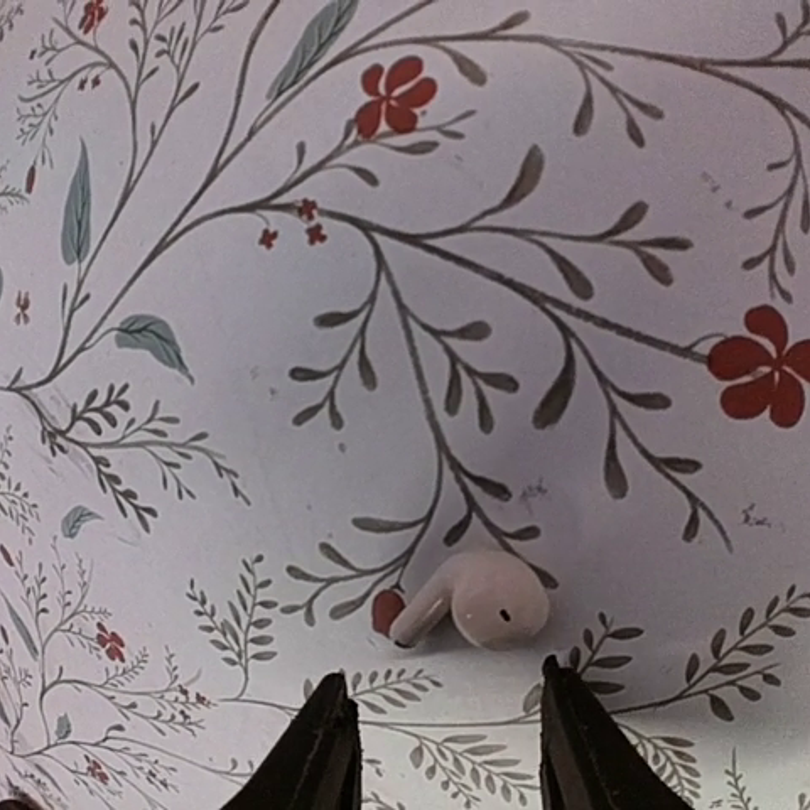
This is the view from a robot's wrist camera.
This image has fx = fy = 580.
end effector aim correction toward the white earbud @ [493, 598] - Right by 0.8 centimetres; up by 1.7 centimetres
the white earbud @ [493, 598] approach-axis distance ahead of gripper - 0.8 centimetres
